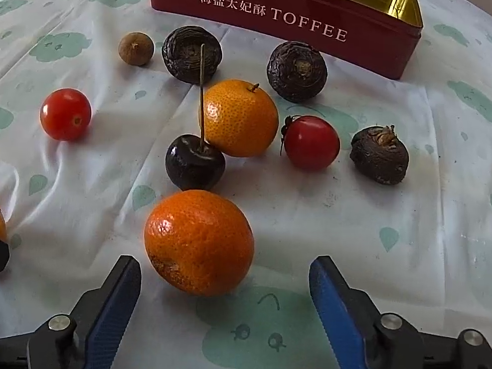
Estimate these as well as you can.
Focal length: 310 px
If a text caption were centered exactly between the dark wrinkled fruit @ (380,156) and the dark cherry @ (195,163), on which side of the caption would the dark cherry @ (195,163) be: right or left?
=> left
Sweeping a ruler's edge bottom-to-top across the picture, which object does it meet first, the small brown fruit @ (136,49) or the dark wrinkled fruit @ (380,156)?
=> the dark wrinkled fruit
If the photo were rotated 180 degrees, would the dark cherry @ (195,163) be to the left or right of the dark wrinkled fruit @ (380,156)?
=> right
